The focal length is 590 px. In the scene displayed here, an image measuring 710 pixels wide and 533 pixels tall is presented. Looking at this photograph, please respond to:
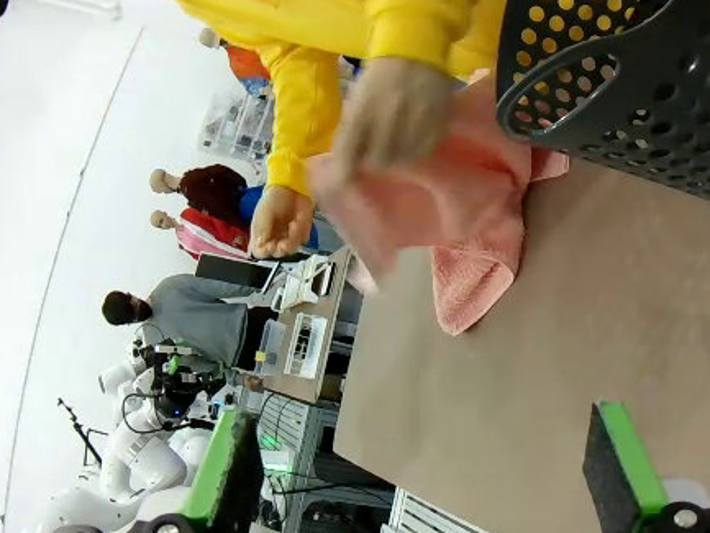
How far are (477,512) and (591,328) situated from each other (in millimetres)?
264

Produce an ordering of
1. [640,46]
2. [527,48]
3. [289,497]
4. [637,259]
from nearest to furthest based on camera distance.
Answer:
[640,46], [527,48], [637,259], [289,497]

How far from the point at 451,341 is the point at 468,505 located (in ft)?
0.828

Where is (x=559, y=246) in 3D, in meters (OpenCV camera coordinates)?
(0.235, -0.023, 0.656)

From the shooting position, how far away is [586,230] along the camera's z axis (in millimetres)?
617

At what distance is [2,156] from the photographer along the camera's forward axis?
12.800 ft

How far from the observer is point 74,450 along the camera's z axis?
392.4 cm

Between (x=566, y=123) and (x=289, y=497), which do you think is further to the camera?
(x=289, y=497)

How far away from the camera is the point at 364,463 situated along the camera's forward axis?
1.032 m

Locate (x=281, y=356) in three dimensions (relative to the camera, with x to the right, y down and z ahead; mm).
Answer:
(-329, 398, 2602)

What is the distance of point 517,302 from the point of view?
0.715 meters

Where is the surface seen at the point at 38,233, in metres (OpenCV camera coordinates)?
(-2.347, -0.236, 3.977)

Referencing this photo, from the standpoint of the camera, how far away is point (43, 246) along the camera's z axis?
156.88 inches

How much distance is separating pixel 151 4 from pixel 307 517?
151.69 inches

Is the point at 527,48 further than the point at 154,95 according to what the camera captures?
No

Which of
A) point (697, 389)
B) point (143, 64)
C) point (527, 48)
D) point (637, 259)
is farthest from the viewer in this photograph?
point (143, 64)

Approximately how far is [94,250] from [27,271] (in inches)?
21.51

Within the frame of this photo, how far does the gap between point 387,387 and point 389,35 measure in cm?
66.3

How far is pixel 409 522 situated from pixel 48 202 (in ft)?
12.747

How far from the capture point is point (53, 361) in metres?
3.945

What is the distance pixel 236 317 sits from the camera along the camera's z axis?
3.292 metres

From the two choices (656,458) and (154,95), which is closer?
(656,458)

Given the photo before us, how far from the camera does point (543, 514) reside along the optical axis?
0.544m
